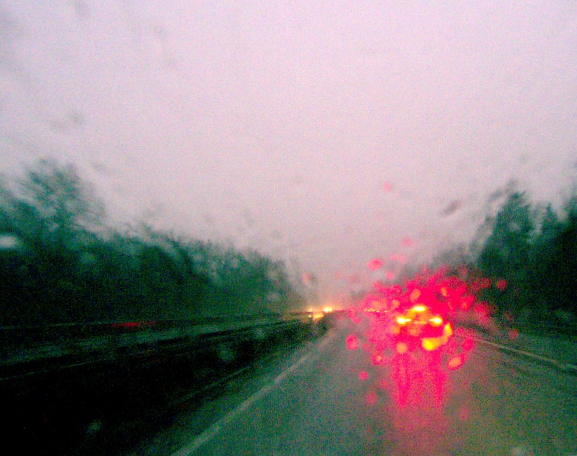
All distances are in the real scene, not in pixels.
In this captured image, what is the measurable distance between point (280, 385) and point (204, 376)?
156 centimetres

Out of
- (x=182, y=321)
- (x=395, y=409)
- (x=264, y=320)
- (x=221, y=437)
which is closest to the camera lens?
(x=221, y=437)

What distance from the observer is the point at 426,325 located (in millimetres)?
17183

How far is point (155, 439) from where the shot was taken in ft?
21.2

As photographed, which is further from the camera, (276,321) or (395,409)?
(276,321)

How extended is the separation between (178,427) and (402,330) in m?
12.3

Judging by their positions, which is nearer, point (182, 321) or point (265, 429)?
point (265, 429)

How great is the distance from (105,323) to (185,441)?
2968 millimetres

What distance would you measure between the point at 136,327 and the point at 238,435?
3.49 metres

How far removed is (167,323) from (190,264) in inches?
81.7

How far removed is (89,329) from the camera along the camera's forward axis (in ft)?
24.6

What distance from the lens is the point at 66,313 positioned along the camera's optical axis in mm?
48904

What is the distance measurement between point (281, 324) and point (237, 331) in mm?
8141

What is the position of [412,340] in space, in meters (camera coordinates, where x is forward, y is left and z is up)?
(17.09, -4.52, -4.03)

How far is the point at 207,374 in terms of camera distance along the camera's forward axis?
32.6ft

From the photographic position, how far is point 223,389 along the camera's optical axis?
31.6 ft

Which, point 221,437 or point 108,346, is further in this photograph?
point 108,346

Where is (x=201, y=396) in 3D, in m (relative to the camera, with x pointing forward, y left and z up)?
(8.74, 1.58, -2.99)

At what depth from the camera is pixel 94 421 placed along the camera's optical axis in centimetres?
601

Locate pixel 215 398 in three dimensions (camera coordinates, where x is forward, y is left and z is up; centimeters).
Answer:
(893, 136, -310)

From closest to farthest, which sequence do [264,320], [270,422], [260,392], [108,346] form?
1. [270,422]
2. [108,346]
3. [260,392]
4. [264,320]

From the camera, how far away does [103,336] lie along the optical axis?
25.5 feet

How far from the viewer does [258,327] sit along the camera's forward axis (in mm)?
18348
